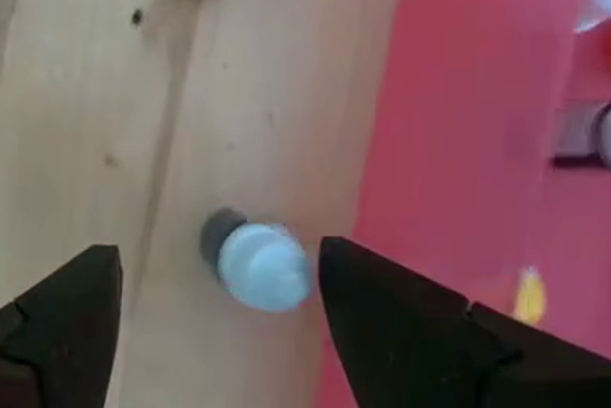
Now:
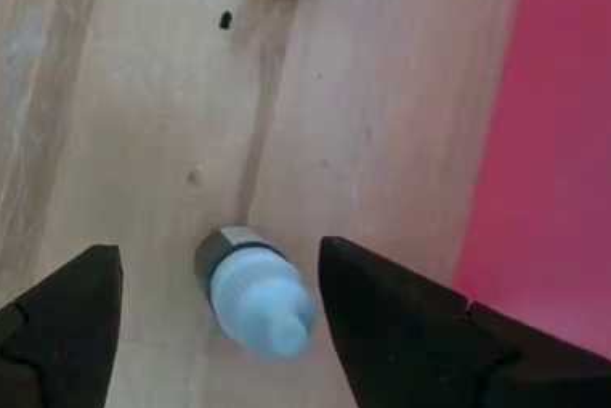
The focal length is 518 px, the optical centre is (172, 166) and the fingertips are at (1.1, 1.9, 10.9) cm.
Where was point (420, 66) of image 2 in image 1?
[315, 56]
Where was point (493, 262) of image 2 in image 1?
[379, 222]
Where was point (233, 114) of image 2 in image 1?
[146, 102]
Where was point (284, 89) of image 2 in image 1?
[192, 78]
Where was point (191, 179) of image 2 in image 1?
[109, 161]
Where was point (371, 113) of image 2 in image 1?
[272, 99]
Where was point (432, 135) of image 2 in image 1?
[327, 118]
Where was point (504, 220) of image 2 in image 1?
[387, 186]
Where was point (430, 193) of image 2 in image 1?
[328, 167]
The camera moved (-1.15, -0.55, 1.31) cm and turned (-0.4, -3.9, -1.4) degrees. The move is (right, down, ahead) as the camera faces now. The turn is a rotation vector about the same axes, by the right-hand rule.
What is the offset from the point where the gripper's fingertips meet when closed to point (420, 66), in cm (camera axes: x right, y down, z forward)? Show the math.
Same point in image 1: (315, 56)
Lens distortion: small
Corrected for the turn = (315, 56) rotated by (0.4, 3.9, 1.4) degrees = (357, 54)
Shift in x = 357 − 420 = -63 px
Pixels from centre = 357 − 172 = 185 px
Depth = (focal length × move right − pixels from centre × move ahead) ÷ shift = (518 × (-1.15) − 185 × 1.31) ÷ (-63) = (-595.7 − 242.35) ÷ (-63) = -838.05 ÷ (-63) = 13.3 cm
Right of the camera = (x − centre x) × depth ÷ focal length = (420 − 172) × 13.3 ÷ 518 = 6.4 cm
Down from the camera = (y − centre y) × depth ÷ focal length = (66 − 166) × 13.3 ÷ 518 = -2.6 cm
From the fingertips = (right, down, depth) − fingertips = (6.4, -2.6, 13.3) − (1.1, 1.9, 10.9) = (5.3, -4.5, 2.4) cm
Would the fingertips close on that exact spot? no
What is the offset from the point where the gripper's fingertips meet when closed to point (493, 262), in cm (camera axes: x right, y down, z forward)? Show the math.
Same point in image 1: (379, 222)
Lens distortion: small
Corrected for the turn = (379, 222) rotated by (0.4, 3.9, 1.4) degrees = (419, 226)
Shift in x = 419 − 493 = -74 px
Pixels from centre = 419 − 172 = 247 px
Depth = (focal length × move right − pixels from centre × move ahead) ÷ shift = (518 × (-1.15) − 247 × 1.31) ÷ (-74) = (-595.7 − 323.57) ÷ (-74) = -919.27 ÷ (-74) = 12.4 cm
Right of the camera = (x − centre x) × depth ÷ focal length = (493 − 172) × 12.4 ÷ 518 = 7.7 cm
Down from the camera = (y − centre y) × depth ÷ focal length = (262 − 166) × 12.4 ÷ 518 = 2.3 cm
From the fingertips = (right, down, depth) − fingertips = (7.7, 2.3, 12.4) − (1.1, 1.9, 10.9) = (6.6, 0.4, 1.5) cm
Would the fingertips close on that exact spot? no
